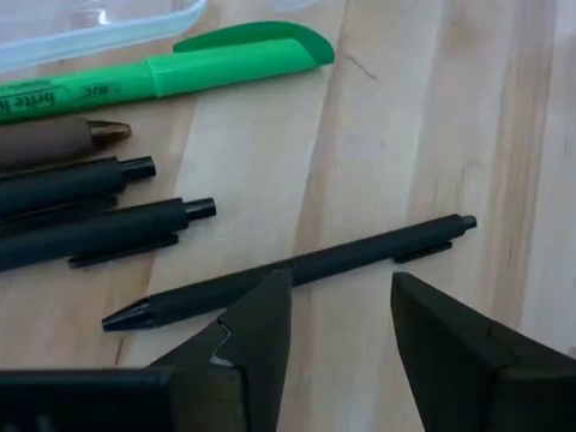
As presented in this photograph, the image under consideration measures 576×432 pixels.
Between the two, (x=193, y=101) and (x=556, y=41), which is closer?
(x=193, y=101)

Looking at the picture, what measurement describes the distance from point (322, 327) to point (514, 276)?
106 mm

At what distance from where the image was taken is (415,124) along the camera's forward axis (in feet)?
0.539

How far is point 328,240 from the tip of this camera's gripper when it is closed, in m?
0.038

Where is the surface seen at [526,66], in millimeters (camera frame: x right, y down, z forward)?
(123, -77, 194)

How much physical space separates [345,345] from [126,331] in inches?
3.00

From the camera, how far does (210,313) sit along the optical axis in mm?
126

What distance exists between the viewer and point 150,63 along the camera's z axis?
0.117 metres

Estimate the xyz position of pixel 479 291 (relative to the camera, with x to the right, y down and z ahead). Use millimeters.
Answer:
(88, 34, 173)

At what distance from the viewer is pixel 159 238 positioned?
0.120m

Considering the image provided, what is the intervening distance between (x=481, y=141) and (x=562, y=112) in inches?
2.62

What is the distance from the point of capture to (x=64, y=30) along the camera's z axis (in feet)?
0.379

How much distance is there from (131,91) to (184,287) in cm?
6.0

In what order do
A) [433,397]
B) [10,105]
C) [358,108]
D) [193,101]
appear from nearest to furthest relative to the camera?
1. [433,397]
2. [10,105]
3. [193,101]
4. [358,108]

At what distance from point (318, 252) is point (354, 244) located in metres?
0.015

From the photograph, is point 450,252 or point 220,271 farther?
point 450,252

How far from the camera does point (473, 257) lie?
0.173 m

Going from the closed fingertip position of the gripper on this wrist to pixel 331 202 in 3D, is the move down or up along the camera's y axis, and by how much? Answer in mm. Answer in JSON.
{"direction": "up", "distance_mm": 26}

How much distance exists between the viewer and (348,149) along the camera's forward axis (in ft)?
0.493

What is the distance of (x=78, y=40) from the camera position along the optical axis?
0.117 metres

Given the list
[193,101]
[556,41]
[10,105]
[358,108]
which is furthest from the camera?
[556,41]

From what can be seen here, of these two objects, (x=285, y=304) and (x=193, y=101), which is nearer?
(x=285, y=304)

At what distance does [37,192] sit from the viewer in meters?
0.105

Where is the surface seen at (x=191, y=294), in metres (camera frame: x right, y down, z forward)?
(-0.029, 0.024, 0.120)

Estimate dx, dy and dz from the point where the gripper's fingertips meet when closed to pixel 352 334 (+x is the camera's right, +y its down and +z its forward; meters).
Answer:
(0.009, 0.025, 0.038)

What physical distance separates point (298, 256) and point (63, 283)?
0.072 m

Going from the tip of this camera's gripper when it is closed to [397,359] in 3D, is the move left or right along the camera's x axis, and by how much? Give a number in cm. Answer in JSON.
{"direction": "right", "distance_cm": 2.9}
